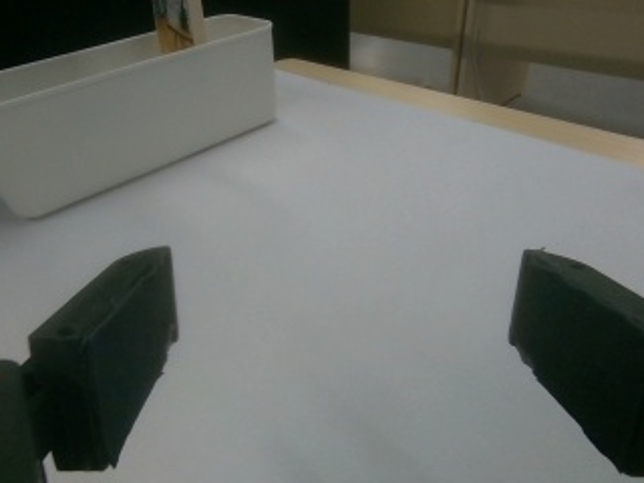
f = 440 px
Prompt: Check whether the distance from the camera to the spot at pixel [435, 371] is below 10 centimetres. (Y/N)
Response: N

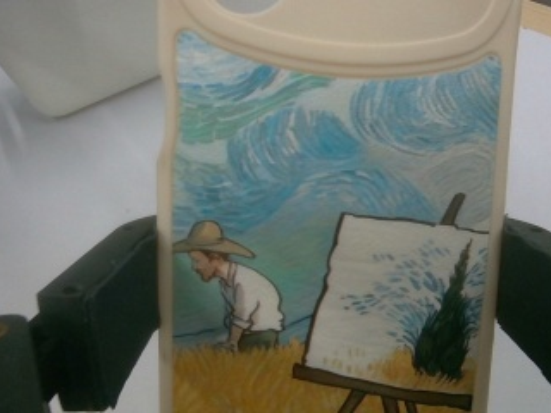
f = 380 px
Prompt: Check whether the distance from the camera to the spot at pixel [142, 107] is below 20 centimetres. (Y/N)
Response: N

